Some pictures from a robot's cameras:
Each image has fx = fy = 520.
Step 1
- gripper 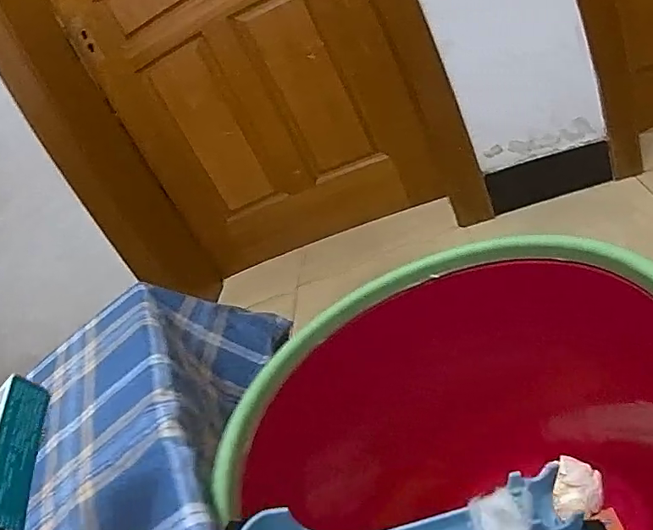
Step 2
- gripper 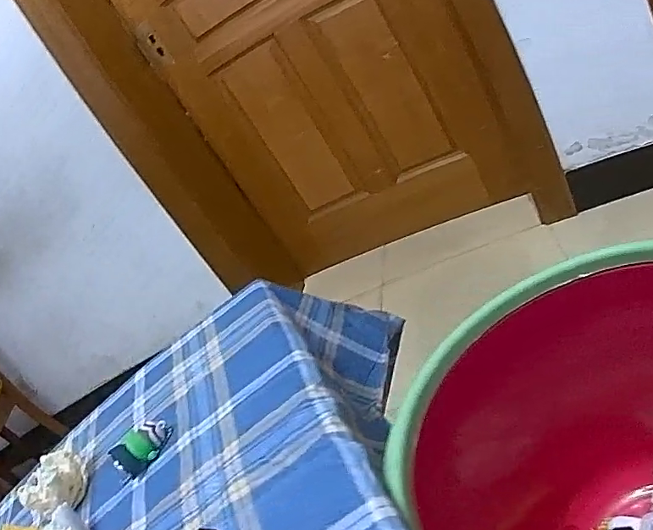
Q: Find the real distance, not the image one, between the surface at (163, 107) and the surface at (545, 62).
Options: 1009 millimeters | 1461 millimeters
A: 1009 millimeters
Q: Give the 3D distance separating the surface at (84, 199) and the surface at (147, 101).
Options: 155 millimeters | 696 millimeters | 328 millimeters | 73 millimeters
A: 328 millimeters
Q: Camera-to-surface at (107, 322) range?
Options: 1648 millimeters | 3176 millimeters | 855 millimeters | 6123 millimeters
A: 1648 millimeters
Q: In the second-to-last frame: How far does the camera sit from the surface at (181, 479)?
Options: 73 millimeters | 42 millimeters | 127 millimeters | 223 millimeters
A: 223 millimeters
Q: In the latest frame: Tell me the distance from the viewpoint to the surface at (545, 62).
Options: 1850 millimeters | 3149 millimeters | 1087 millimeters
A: 1087 millimeters
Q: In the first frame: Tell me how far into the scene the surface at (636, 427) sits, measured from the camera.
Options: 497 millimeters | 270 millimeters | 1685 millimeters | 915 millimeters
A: 270 millimeters
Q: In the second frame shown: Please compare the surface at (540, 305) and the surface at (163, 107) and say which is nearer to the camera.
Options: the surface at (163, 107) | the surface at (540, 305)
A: the surface at (540, 305)
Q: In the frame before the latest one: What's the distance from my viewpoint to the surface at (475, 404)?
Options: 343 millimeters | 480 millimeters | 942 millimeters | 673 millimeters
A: 343 millimeters
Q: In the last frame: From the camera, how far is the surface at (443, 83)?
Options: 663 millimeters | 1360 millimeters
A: 1360 millimeters
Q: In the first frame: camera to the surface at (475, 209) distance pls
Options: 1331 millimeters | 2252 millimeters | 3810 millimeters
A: 1331 millimeters
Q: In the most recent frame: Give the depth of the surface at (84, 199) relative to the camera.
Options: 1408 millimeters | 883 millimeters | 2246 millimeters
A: 1408 millimeters
